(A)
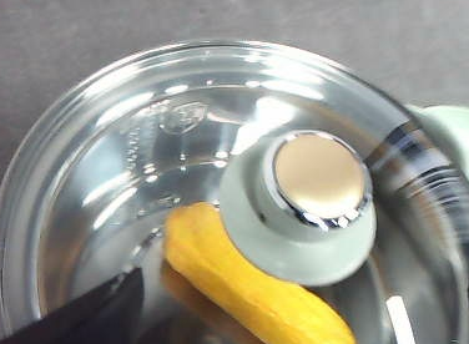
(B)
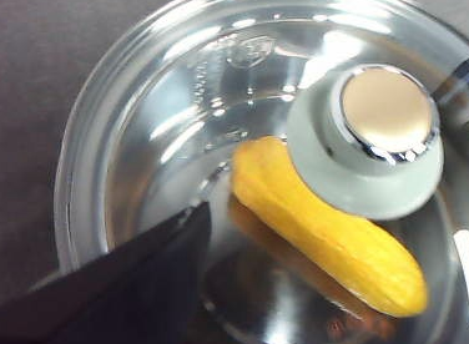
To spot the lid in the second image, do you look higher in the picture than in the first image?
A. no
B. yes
B.
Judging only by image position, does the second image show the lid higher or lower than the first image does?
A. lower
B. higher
B.
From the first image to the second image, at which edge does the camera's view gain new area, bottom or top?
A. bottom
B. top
A.
